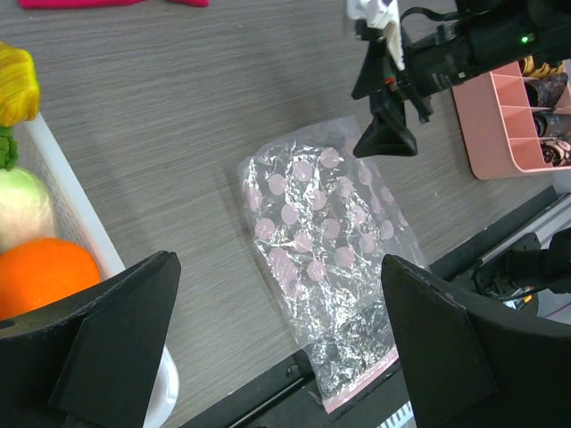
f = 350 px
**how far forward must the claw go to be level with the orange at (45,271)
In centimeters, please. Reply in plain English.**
The axial distance from the jaws to the orange at (45,271) is 4.8 centimeters.

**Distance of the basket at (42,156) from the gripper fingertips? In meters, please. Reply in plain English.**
Right now, the basket at (42,156) is 0.241 meters from the gripper tips.

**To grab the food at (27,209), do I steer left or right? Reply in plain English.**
In this image, the food at (27,209) sits on the gripper's left.

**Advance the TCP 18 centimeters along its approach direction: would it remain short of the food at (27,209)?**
Nope

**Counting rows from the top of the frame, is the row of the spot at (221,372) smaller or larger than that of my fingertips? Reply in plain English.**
The row number is larger for the spot at (221,372).

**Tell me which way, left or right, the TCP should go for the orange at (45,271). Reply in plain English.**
Horizontally, the orange at (45,271) is offset from the gripper to the left.

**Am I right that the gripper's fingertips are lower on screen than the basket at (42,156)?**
Yep.

